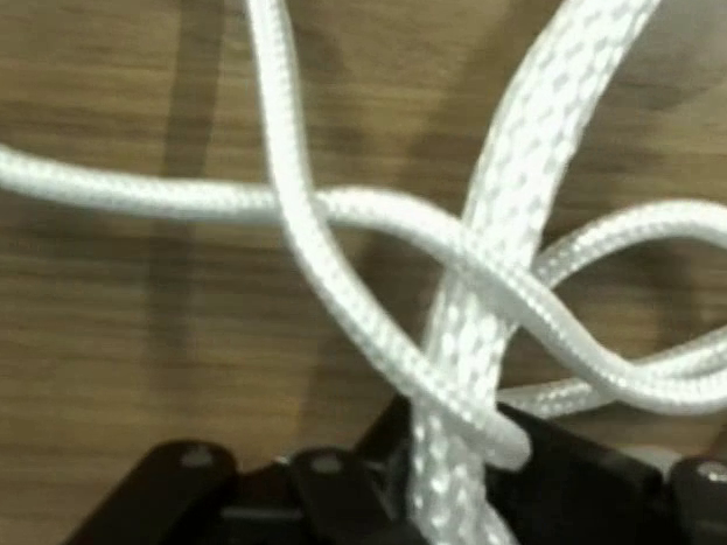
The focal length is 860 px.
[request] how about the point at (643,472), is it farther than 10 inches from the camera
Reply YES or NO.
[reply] NO
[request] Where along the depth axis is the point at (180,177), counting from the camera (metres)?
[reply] 0.161
